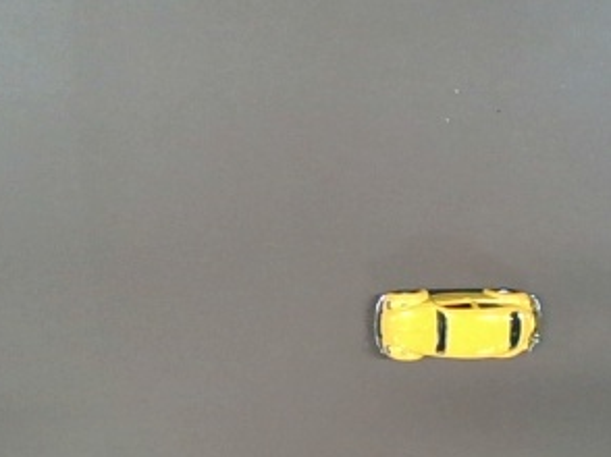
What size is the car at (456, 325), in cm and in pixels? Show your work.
Real size: about 11.2 cm
Edge pixels: (375, 325), (539, 325)
Size in the image = 539 - 375 = 164 px
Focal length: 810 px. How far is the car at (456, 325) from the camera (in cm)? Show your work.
Distance from the camera = focal length * real size / size in the image = 810 * 11.2 / 164 = 55.3 cm
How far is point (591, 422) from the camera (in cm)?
58.6
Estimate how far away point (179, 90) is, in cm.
52.6
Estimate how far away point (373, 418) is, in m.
0.58
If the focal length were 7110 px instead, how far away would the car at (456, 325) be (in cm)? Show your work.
Distance from the camera = focal length * real size / size in the image = 7110 * 11.2 / 164 = 485.6 cm
